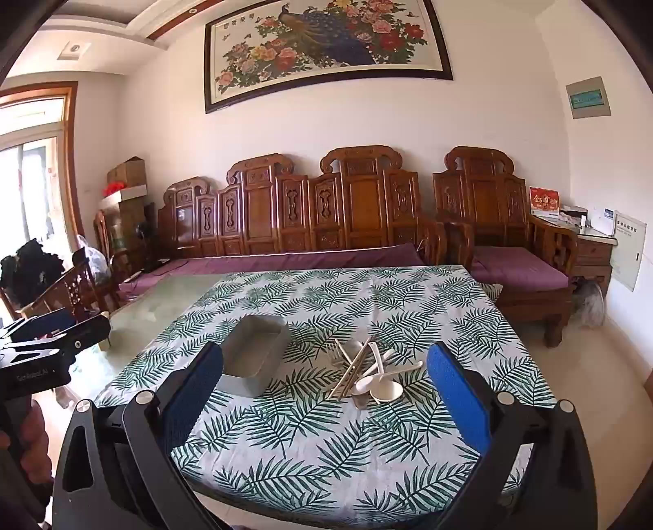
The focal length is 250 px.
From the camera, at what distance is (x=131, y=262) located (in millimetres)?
1578

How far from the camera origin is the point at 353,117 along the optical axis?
4.603 feet

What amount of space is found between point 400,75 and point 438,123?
0.416 metres

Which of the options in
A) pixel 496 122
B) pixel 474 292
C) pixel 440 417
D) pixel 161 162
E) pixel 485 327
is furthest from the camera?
pixel 161 162

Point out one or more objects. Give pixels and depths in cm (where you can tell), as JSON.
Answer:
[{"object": "grey rectangular tin", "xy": [255, 359]}, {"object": "tablecloth", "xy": [327, 449], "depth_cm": 30.8}]

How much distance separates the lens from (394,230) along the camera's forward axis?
1.503m

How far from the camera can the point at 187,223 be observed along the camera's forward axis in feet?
5.946

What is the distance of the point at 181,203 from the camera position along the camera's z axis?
1.796 m

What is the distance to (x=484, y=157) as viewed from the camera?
127.1 cm

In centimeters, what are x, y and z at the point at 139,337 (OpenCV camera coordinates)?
(-57.8, 19.5, 61.0)

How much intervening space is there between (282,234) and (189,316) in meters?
1.026

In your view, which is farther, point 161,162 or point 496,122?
point 161,162

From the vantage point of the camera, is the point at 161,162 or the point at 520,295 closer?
the point at 520,295

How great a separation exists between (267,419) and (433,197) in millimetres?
1564

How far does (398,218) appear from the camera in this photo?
148.5cm

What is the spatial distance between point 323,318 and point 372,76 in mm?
1563

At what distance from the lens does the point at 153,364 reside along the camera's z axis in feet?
1.638

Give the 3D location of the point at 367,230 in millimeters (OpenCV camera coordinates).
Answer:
(261, -281, 1537)
